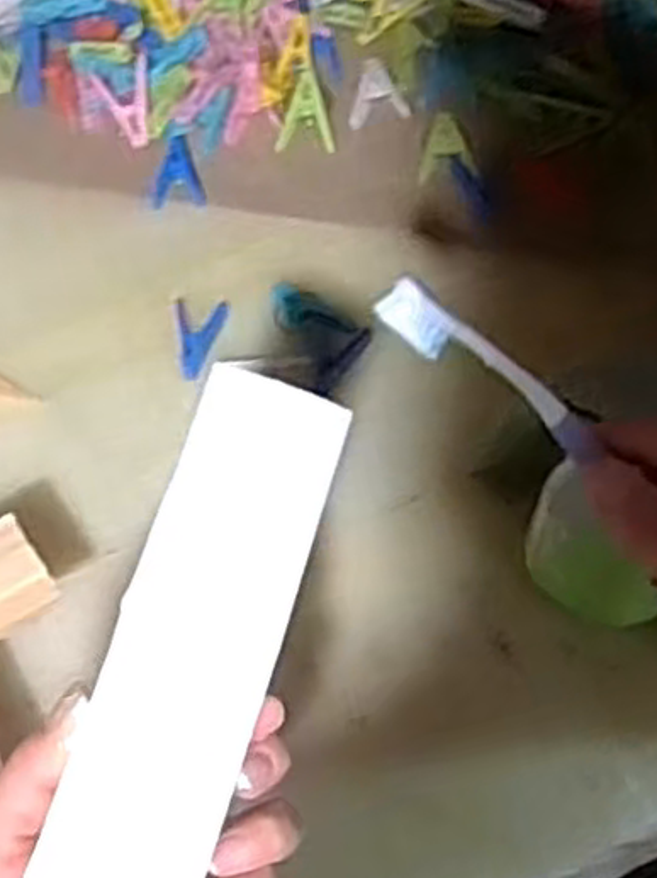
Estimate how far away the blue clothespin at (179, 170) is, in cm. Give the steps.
Edge pixels: (180, 134), (180, 200)
True size ≈ 4.3 cm
Apparent size = 200 - 134 = 66 px
Focal length ≈ 1160 px
Depth = focal length · true size / apparent size = 1160 · 4.3 / 66 = 75.6 cm
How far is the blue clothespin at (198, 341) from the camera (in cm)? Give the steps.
Edge pixels: (184, 300), (184, 380)
True size ≈ 4.7 cm
Apparent size = 380 - 300 = 80 px
Depth = focal length · true size / apparent size = 1160 · 4.7 / 80 = 68.2 cm
